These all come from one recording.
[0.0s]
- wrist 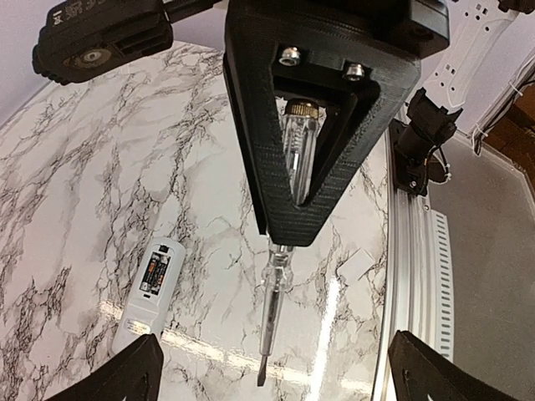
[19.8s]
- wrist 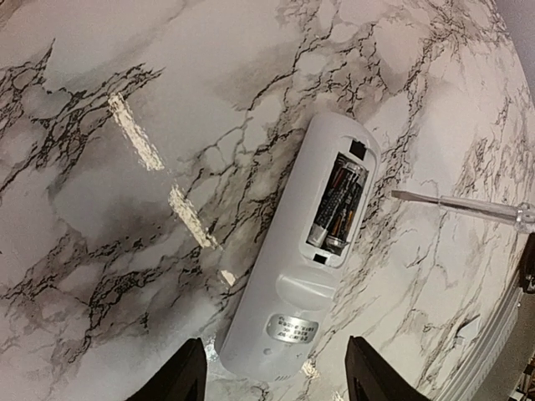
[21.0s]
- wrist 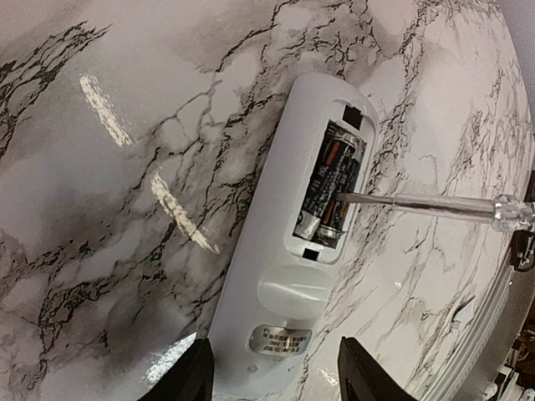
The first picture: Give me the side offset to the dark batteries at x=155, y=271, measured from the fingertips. Left 5.0 inches.
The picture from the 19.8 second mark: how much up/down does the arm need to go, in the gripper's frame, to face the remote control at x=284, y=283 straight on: Up 0.3 inches.
